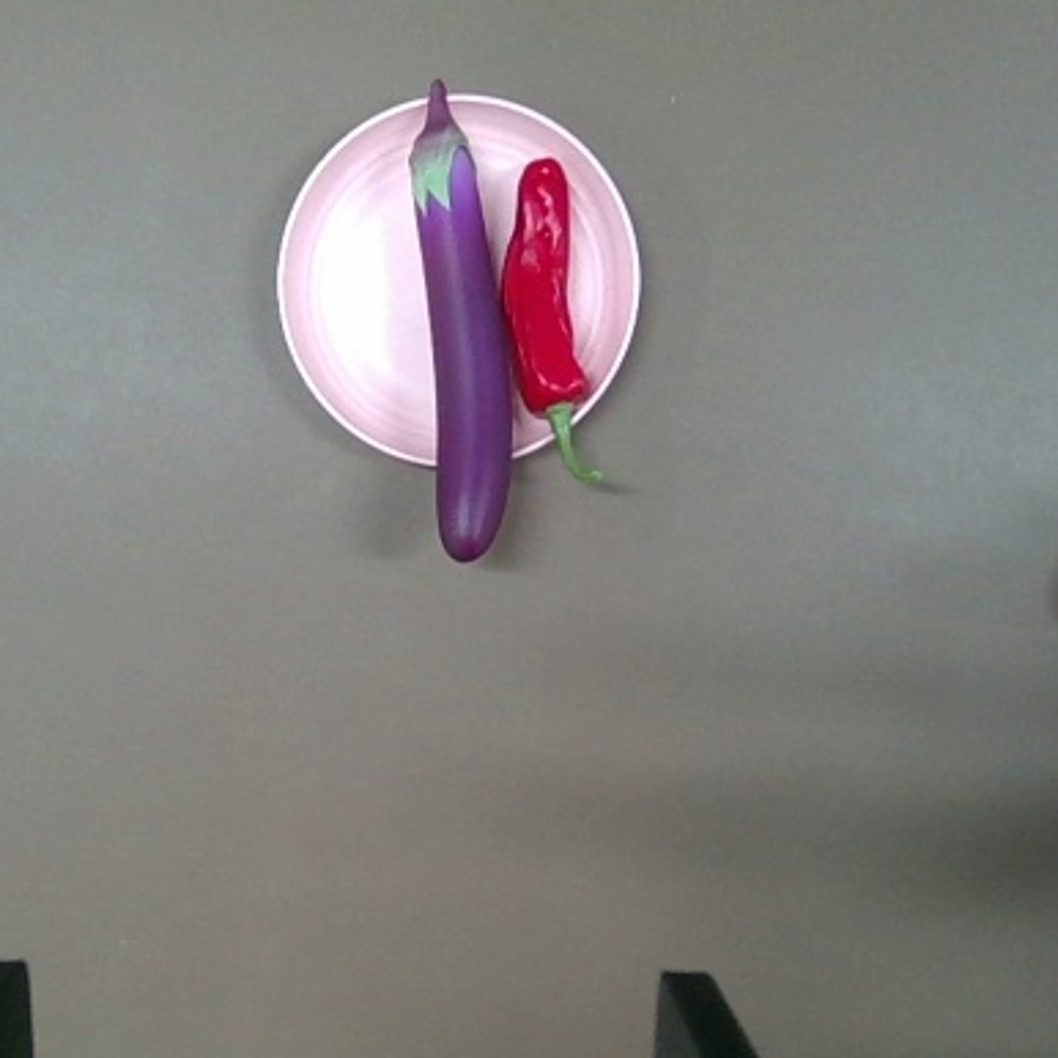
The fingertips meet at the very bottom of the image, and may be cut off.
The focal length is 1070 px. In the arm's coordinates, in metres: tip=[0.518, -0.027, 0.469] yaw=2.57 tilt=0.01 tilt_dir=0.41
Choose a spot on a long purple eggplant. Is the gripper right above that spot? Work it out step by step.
Long purple eggplant: pixel (472, 360)
Spot straight below the gripper: (402, 656)
Offset right in the image ≈ 0.041 m
Offset up in the image ≈ 0.163 m
Image right, in the arm's axes = (cos(yaw), sin(yaw)) = (cos(2.57), sin(2.57)) = (-0.841, 0.541)
Image up, in the arm's axes = (-sin(yaw), cos(yaw)) = (-0.541, -0.841)
Move = offset right · image right + offset up · image up = 0.041 · (-0.841, 0.541) + 0.163 · (-0.541, -0.841) = (-0.123, -0.115) m
New position = tip + move = (0.518, -0.027) + (-0.123, -0.115) = (0.395, -0.142) m
Distance to move = √((-0.123)² + (-0.115)²) = 0.168 m
Lined up (within 0.02 m)? 0.168 ≥ 0.02, so no
